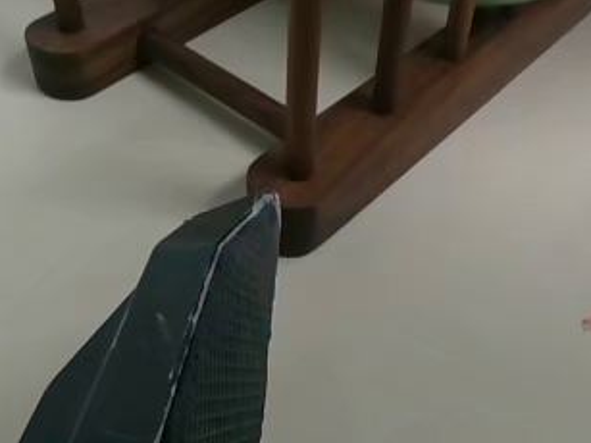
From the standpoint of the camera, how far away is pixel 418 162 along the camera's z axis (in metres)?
0.231

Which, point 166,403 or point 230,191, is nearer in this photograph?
point 166,403

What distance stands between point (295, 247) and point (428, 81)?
69mm

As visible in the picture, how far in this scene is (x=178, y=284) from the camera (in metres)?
0.076

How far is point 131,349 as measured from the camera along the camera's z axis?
0.229ft

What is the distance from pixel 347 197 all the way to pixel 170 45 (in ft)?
0.273

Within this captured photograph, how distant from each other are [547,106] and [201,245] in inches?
7.88

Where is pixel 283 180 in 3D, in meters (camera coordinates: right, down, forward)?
(-0.003, -0.011, 0.199)

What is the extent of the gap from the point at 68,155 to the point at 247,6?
9.3cm

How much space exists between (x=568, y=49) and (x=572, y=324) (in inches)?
5.05

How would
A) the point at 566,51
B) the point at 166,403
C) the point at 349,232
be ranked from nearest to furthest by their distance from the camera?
1. the point at 166,403
2. the point at 349,232
3. the point at 566,51

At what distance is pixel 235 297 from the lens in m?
0.084

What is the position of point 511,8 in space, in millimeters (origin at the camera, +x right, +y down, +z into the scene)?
(77, -76, 260)

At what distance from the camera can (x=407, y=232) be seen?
212 millimetres

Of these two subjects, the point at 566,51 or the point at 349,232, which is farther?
the point at 566,51

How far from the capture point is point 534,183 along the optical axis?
22.6 cm

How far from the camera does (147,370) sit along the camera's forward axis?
68mm

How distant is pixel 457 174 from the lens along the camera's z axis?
0.228m

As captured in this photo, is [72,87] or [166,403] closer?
[166,403]

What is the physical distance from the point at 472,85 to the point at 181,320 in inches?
7.44

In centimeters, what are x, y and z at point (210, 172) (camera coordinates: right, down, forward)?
(-2.4, -1.5, 22.5)

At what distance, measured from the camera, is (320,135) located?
0.693 feet

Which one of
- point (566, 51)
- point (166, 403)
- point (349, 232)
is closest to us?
point (166, 403)
